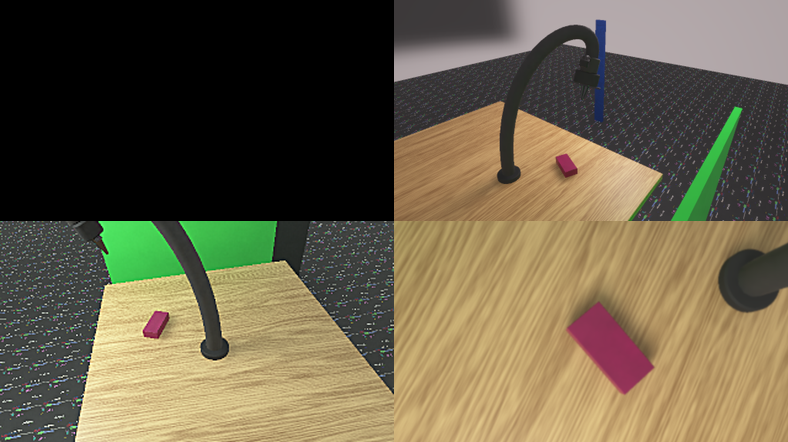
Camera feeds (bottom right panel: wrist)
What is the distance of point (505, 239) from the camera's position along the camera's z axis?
0.444 m

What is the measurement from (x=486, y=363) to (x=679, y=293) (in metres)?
0.275

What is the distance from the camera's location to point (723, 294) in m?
0.465

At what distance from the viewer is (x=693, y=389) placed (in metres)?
0.451

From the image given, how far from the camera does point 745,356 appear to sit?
0.466 m

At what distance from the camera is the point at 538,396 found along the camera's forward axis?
0.426m

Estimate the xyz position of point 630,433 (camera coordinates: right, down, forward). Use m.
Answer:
(0.054, 0.136, 0.434)

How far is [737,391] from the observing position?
0.458m

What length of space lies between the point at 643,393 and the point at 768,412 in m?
0.191

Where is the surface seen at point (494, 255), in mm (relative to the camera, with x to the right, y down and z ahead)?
(-122, -97, 440)

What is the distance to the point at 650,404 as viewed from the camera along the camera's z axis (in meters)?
0.442

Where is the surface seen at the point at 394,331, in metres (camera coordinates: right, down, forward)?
(-0.234, 0.000, 0.416)

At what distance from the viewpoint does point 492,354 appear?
426 mm

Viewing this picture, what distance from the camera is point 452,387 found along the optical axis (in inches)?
16.37
